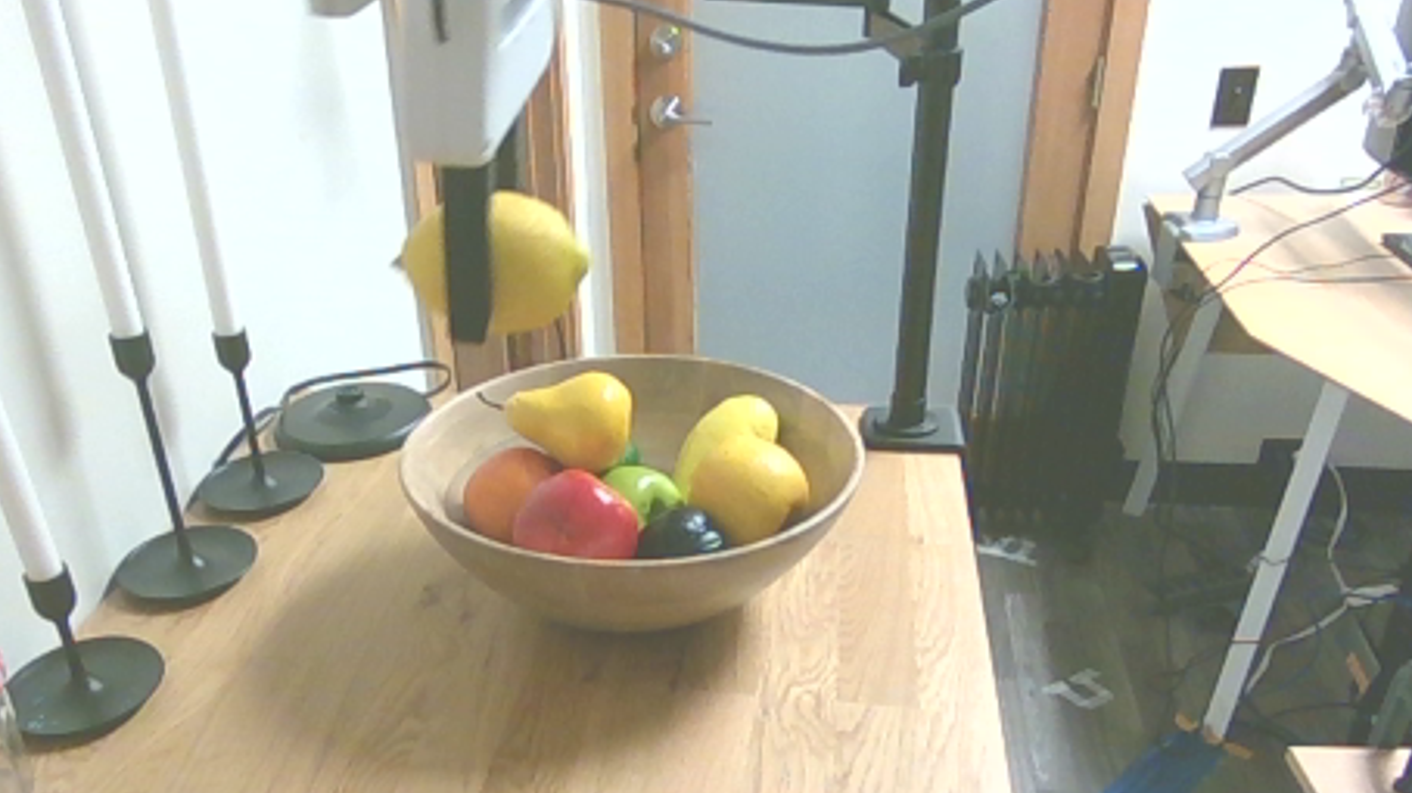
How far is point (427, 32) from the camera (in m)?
0.460
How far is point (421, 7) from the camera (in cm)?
45.7
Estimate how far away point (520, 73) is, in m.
0.538
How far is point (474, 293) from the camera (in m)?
0.578
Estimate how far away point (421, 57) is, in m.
0.463
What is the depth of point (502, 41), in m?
0.486
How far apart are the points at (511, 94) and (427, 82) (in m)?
0.060
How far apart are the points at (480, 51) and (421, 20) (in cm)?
2.5
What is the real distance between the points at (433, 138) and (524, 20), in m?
0.097
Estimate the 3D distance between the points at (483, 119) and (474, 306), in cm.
12.3
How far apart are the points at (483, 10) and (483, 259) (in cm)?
13.0
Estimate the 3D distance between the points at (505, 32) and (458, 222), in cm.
8.8
